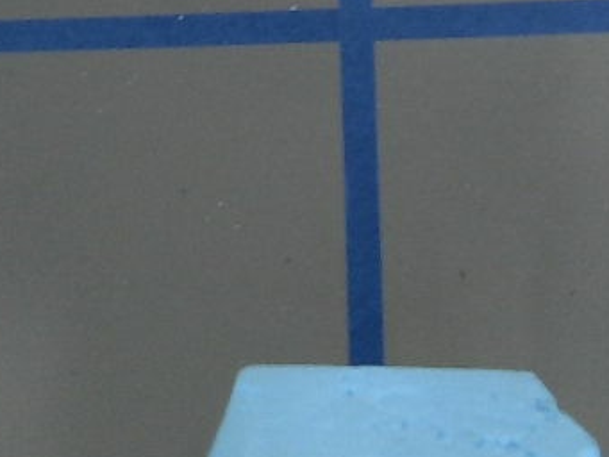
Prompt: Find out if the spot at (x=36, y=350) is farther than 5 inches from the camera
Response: Yes

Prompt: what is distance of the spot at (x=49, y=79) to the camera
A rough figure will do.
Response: 24 centimeters

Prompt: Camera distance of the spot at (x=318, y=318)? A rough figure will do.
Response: 23 centimeters

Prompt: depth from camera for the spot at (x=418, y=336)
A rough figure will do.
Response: 23 centimeters

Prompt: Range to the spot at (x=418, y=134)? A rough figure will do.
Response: 23 centimeters

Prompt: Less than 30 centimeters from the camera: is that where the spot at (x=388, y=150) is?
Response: Yes

